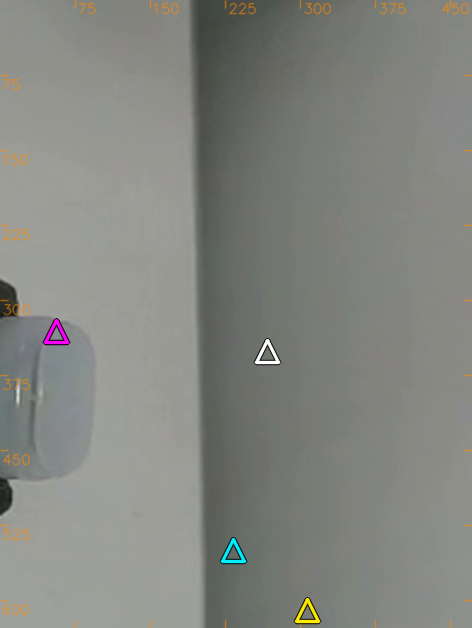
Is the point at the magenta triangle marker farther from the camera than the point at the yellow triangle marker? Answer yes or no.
no
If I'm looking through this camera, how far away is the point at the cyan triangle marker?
approx. 53 cm
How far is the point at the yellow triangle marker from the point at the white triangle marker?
approx. 14 cm
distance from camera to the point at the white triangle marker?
approx. 53 cm
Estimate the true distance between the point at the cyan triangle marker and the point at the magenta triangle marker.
approx. 42 cm
